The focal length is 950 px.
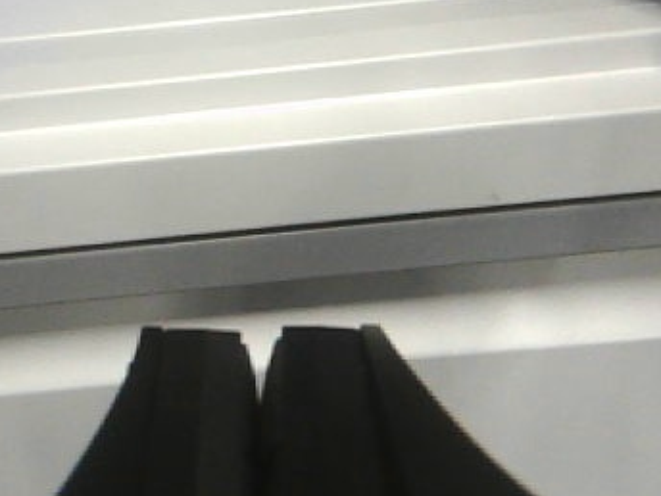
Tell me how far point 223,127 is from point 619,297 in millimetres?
115

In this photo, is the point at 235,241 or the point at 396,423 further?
the point at 235,241

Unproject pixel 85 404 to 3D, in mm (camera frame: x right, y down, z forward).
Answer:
(-68, 43, 267)

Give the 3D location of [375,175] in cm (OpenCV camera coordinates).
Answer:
(1.1, -1.7, 22.7)

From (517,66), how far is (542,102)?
21 millimetres

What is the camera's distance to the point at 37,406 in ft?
0.869

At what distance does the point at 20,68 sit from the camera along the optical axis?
272mm

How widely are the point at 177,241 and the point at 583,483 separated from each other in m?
0.137

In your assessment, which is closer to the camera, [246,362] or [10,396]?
[246,362]

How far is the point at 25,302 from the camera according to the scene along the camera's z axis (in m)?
0.242

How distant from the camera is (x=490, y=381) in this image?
0.882ft

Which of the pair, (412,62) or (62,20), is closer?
(412,62)

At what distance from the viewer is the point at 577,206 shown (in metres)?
0.237

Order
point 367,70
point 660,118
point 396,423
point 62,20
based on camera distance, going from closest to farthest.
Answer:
1. point 396,423
2. point 660,118
3. point 367,70
4. point 62,20

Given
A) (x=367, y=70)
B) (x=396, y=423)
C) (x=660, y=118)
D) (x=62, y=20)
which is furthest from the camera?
(x=62, y=20)

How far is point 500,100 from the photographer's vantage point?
23.1cm

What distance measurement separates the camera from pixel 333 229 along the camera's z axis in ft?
0.774

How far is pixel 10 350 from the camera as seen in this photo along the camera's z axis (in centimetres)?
26.0

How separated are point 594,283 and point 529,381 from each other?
0.032m

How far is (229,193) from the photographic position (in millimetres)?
227

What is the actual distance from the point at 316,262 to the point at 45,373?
0.084 meters

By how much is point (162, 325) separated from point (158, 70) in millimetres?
77

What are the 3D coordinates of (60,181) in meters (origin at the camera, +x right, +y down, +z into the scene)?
(-0.064, -0.016, 0.222)
